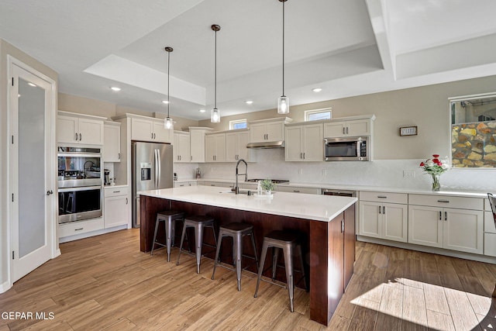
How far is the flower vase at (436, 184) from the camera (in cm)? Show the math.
Endpoints: (436, 175), (436, 191)
Physical size ≈ 24.3 cm
Size in the image = 191 - 175 = 16 px
Focal length ≈ 230 px
Distance = focal length · physical size / size in the image = 230 · 24.3 / 16 = 349.3 cm
